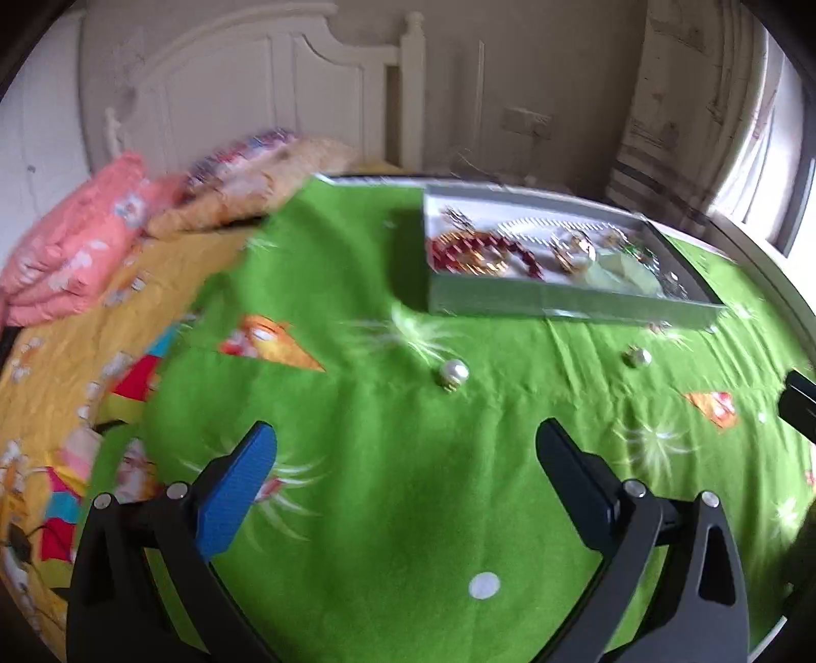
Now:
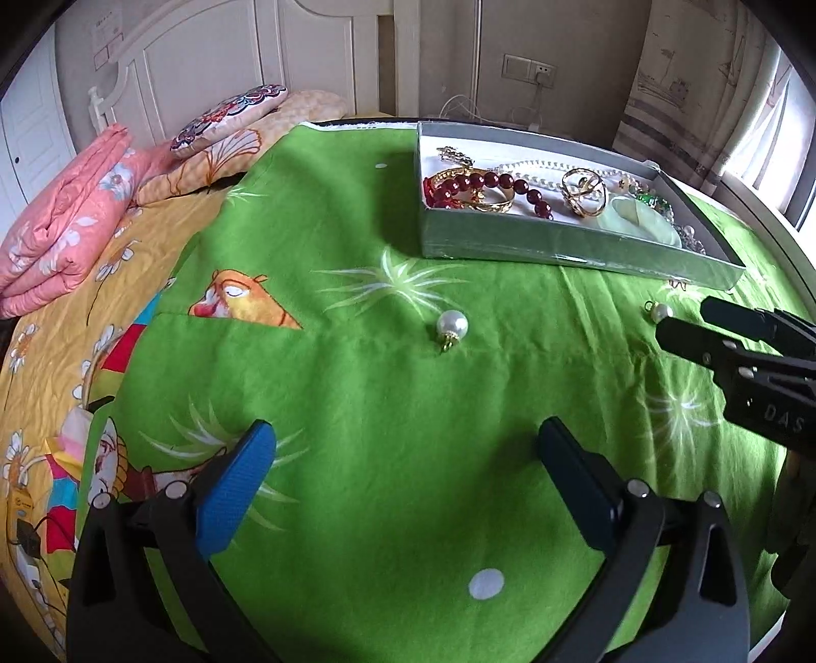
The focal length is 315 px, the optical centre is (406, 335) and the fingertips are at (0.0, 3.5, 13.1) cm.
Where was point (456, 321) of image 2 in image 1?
[457, 368]
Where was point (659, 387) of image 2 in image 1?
[635, 421]
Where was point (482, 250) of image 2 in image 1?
[480, 306]
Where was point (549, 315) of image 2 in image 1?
[537, 363]
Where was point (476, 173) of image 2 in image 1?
[477, 237]
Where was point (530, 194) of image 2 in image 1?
[524, 255]
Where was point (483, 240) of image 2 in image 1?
[481, 298]
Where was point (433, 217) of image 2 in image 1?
[438, 279]
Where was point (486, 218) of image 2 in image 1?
[484, 280]
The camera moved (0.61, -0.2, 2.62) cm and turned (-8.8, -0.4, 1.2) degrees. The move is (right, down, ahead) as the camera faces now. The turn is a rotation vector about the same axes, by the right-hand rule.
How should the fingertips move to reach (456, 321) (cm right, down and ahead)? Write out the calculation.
Match in image 1: (457, 368)
Lens distortion: small
Corrected for the turn = (457, 368) rotated by (8.8, 0.4, -1.2) degrees = (459, 318)
Parallax in x = 459 − 456 = 3 px, too small to triangulate
Depth by eye ≈ 13.3 cm
Right of the camera = (x − centre x) × depth / focal length = (456 − 406) × 13.3 / 315 = 2.1 cm
Down from the camera = (y − centre y) × depth / focal length = (321 − 335) × 13.3 / 315 = -0.6 cm
From the fingertips = (right, down, depth) − fingertips = (2.1, -0.6, 13.3) − (0.0, 3.5, 13.1) = (2.1, -4.1, 0.2) cm
Between the fingers? no
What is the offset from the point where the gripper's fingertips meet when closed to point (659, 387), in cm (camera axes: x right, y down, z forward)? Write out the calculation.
Match in image 1: (635, 421)
Lens distortion: too large to triangulate
Depth by eye ≈ 12.0 cm
Right of the camera ≈ 12.8 cm
Down from the camera ≈ 2.6 cm
From the fingertips = (right, down, depth) − fingertips = (12.8, 2.6, 12.0) − (0.0, 3.5, 13.1) = (12.8, -0.9, -1.1) cm
Between the fingers? no
